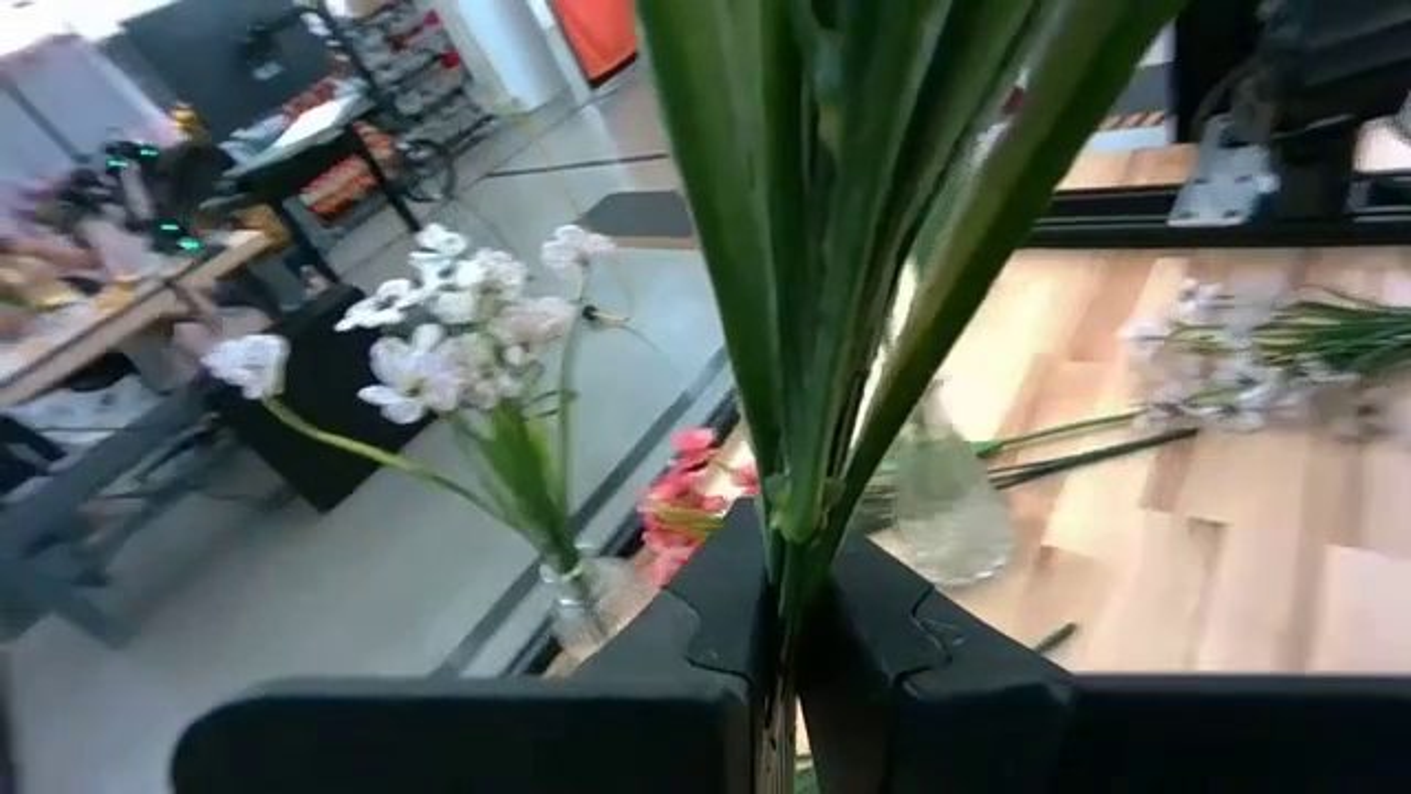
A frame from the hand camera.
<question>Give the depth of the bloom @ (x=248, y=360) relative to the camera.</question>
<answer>Its depth is about 26.8 cm.</answer>
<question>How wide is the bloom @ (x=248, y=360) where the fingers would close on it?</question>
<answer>I'd say 2.9 cm.</answer>
